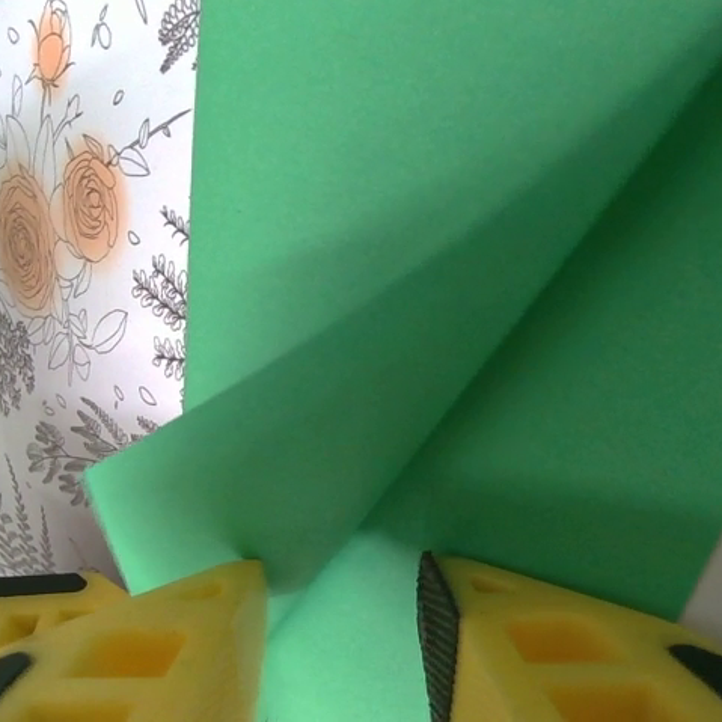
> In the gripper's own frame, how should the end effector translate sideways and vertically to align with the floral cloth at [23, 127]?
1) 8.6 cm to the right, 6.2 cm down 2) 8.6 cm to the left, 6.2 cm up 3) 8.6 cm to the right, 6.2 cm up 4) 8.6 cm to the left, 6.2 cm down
2) 8.6 cm to the left, 6.2 cm up
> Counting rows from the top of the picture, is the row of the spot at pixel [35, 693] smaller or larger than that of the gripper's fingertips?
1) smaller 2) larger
2) larger
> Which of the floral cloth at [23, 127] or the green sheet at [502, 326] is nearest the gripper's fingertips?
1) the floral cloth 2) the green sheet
2) the green sheet
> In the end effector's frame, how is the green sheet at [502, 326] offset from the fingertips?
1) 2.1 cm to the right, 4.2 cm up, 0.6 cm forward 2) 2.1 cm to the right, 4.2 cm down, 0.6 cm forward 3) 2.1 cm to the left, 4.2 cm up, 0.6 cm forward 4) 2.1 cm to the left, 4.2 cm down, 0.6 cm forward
1) 2.1 cm to the right, 4.2 cm up, 0.6 cm forward
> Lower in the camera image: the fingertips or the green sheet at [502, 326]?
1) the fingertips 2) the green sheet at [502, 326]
1) the fingertips
